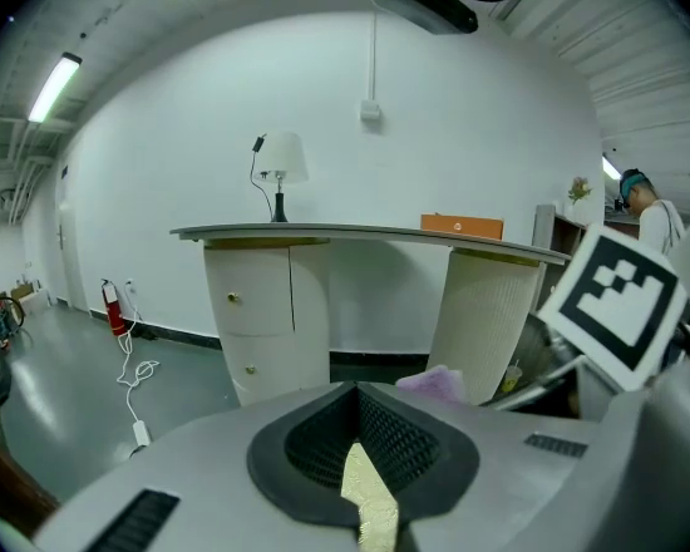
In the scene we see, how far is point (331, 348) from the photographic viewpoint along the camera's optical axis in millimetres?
1026

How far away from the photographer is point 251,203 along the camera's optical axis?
876mm

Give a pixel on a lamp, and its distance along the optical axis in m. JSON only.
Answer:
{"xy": [280, 172], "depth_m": 0.638}

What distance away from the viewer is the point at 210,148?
2.681ft

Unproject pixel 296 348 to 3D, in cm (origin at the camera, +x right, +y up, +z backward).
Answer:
(-13.9, -20.4, -51.0)

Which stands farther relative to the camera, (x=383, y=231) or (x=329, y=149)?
(x=329, y=149)

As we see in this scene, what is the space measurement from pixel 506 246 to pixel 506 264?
8.9 centimetres

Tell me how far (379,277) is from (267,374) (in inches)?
25.34

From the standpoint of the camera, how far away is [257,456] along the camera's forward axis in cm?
4.0

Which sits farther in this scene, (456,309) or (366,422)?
(456,309)

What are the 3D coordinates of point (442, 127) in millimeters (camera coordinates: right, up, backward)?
(465, 747, -751)

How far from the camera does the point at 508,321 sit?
404mm

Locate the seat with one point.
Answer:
(370,511)

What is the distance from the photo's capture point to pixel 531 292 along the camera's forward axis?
0.389 metres

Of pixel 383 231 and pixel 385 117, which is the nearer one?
pixel 383 231

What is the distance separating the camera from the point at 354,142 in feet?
2.620

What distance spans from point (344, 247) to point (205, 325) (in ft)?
3.326

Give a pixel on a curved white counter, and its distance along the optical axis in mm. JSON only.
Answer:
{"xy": [366, 232], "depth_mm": 357}

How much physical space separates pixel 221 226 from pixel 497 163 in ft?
4.020

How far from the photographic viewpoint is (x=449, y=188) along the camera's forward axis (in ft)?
2.676
